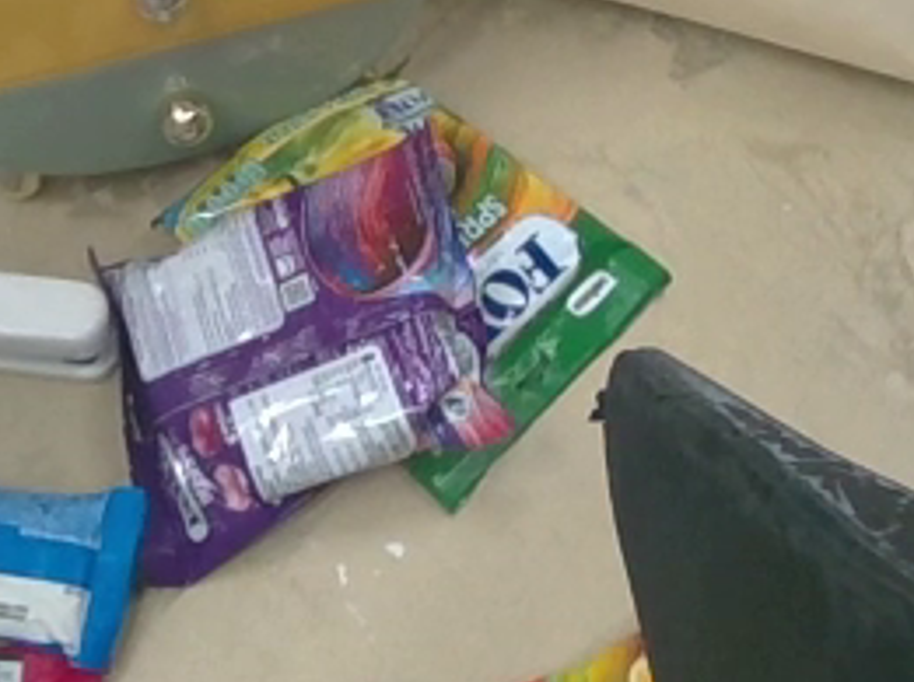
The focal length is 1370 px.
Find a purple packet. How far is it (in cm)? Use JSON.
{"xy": [299, 351], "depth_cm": 50.8}
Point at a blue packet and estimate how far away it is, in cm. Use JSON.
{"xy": [19, 564], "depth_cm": 48.6}
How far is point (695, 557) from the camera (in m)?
0.12
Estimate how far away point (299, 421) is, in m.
0.50
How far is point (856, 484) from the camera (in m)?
0.10
